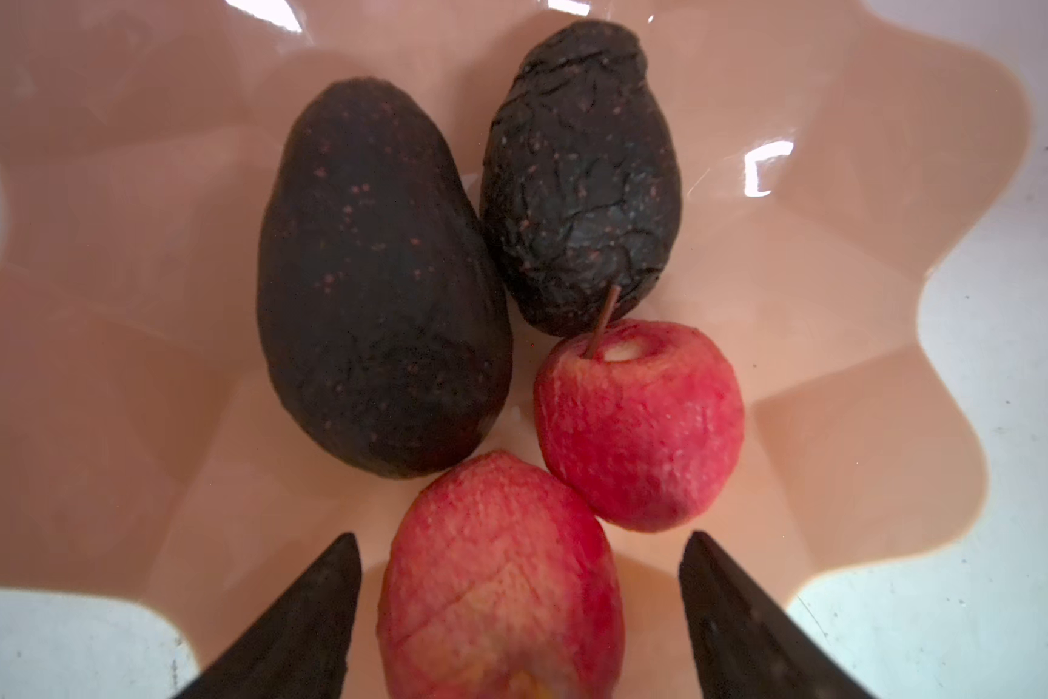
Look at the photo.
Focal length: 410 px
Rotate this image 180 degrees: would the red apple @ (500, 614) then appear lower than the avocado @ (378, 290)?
No
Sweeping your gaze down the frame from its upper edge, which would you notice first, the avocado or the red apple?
The avocado
